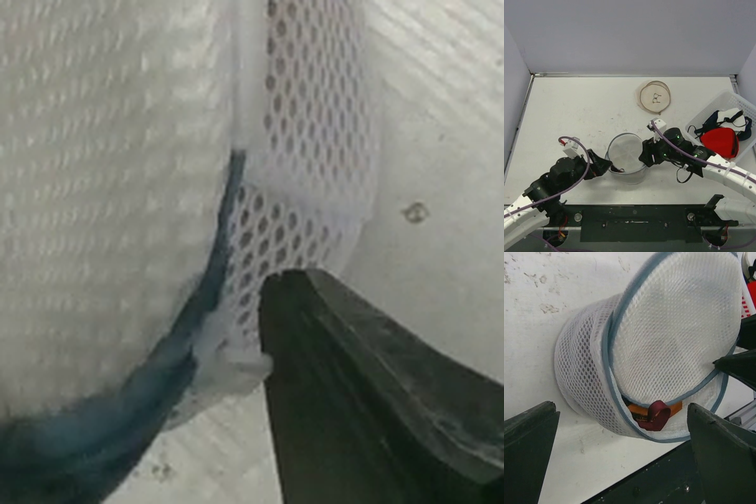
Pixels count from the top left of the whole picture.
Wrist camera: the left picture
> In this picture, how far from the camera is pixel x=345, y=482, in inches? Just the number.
4
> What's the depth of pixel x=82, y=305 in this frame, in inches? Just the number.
6
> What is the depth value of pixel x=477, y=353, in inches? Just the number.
10
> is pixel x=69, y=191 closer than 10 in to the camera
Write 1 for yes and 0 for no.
1
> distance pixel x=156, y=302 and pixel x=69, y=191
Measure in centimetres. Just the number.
2
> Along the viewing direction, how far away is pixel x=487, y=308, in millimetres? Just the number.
261
